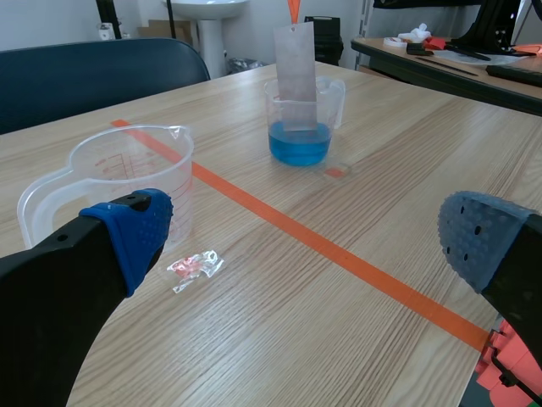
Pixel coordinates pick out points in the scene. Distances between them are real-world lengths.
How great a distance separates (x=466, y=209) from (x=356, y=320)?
0.169 metres

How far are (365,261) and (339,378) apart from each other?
10.9cm

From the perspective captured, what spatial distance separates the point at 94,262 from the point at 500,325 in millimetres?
251

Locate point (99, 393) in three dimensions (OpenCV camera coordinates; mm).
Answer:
(-103, 108, 195)

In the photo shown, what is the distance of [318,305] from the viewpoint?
0.249 m

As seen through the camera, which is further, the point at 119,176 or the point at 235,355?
the point at 119,176

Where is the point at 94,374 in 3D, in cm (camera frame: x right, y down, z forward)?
(-11.1, 10.2, 20.3)

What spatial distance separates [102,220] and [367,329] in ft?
0.672

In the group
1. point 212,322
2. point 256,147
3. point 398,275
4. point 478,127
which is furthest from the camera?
point 478,127

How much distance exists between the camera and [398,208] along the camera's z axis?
0.352m

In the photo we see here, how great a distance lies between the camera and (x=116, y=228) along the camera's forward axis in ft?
0.275

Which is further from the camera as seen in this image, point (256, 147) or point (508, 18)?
point (508, 18)

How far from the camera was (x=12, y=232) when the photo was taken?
0.993 ft

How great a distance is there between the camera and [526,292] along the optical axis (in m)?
0.077

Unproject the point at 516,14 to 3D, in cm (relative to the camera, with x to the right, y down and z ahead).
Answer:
(59.2, -47.7, 80.8)

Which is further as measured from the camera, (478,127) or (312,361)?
(478,127)

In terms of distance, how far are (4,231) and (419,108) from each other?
624 millimetres

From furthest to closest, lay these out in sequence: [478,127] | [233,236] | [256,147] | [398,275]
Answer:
1. [478,127]
2. [256,147]
3. [233,236]
4. [398,275]

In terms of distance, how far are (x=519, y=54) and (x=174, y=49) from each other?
32.76 inches

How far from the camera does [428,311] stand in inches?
9.74

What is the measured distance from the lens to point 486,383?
20.9cm

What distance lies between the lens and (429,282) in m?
0.271

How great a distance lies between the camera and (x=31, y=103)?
21.69 inches
